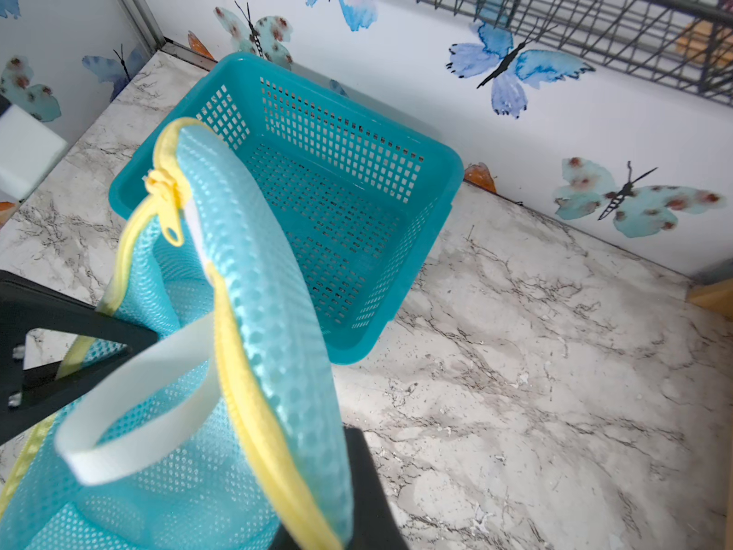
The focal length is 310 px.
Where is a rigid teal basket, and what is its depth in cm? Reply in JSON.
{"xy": [360, 183], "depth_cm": 45.6}
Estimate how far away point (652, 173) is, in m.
0.341
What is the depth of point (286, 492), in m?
0.060
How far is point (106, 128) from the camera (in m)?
0.521
